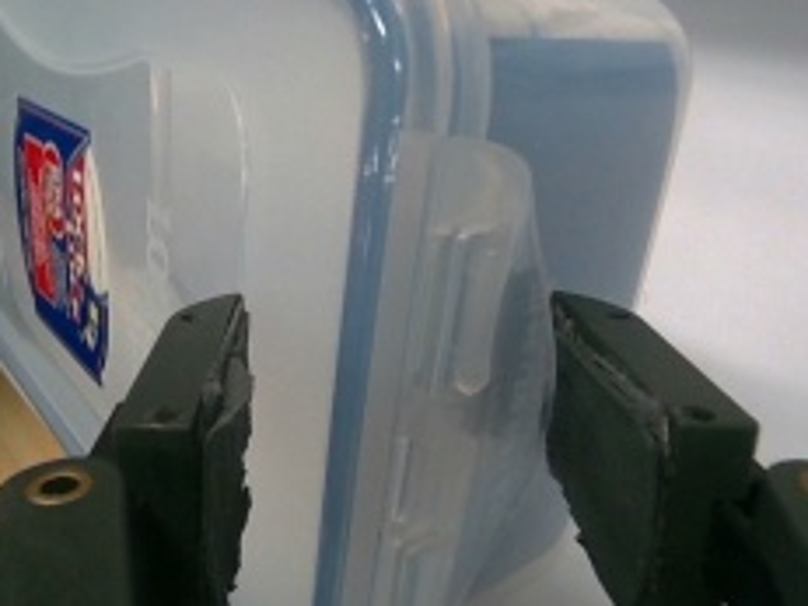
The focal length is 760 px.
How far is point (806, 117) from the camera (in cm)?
18.6
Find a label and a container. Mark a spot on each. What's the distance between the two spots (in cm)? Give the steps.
Label: pixel (50, 155), depth ≈ 19.6 cm
Container: pixel (285, 103), depth ≈ 9.6 cm
Gap in the image plane ≈ 6.8 cm
Depth gap = 19.6 - 9.6 = 10.0 cm
Straight-line distance = √(gap in the image plane² + depth gap²) = √(6.8² + 10.0²) = 12.1 cm
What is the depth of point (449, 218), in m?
0.085
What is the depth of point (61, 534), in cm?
6.0
